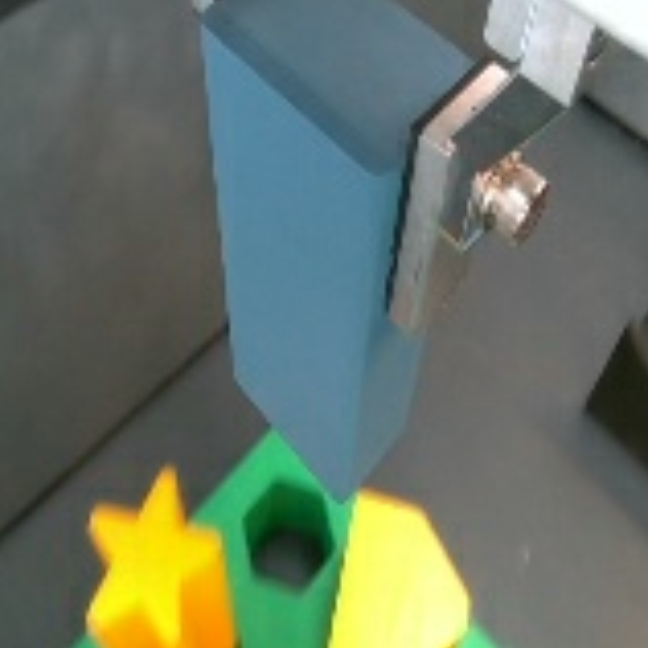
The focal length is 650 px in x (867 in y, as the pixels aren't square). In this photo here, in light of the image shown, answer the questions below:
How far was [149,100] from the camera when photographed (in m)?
0.440

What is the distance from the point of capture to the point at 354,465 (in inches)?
7.24

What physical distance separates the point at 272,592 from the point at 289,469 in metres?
0.057

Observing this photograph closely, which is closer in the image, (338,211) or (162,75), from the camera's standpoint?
(338,211)

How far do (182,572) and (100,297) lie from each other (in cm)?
22.3

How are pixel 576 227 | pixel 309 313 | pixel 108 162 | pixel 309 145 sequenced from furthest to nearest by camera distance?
pixel 576 227 → pixel 108 162 → pixel 309 313 → pixel 309 145

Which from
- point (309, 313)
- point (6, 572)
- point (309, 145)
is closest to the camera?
point (309, 145)

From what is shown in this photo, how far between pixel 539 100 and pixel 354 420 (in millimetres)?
80

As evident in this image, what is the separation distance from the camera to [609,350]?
0.496 meters

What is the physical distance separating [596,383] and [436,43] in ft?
1.203

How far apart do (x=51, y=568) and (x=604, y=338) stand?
0.415m

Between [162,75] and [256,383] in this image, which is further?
[162,75]

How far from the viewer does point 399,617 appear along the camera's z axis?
0.964 ft

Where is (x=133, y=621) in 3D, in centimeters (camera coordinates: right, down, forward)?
(-7.5, 8.8, 24.7)

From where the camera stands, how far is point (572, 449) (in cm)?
45.4

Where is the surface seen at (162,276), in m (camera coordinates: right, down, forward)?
(-0.115, -0.025, 0.452)

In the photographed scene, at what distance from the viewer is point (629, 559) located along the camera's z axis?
0.419m

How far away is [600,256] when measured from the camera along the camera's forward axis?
54.1 cm

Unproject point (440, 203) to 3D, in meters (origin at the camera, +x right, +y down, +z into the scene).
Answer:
(0.020, -0.016, 0.112)

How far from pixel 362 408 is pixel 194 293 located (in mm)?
321

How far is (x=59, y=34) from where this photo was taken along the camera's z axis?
0.403 m

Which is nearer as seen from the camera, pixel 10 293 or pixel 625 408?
pixel 10 293

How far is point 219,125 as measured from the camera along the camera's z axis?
14.4 centimetres
